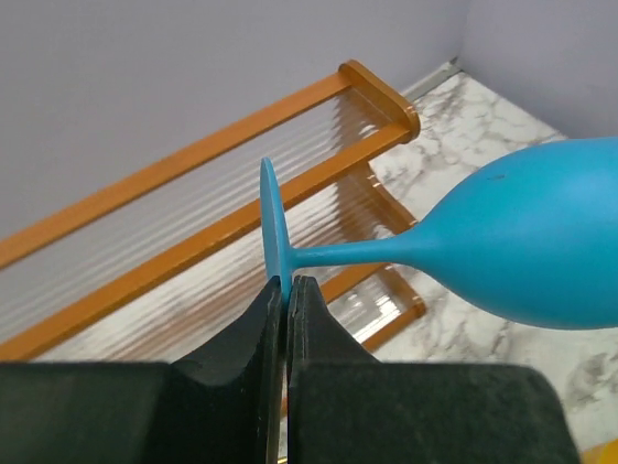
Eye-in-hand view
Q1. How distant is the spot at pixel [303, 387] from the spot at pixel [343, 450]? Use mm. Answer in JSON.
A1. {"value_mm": 5}

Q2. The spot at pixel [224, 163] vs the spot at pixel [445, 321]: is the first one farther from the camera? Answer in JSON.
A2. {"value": false}

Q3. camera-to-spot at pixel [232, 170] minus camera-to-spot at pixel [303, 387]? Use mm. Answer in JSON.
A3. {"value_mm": 346}

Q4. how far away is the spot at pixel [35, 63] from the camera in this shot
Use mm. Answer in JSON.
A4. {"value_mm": 405}

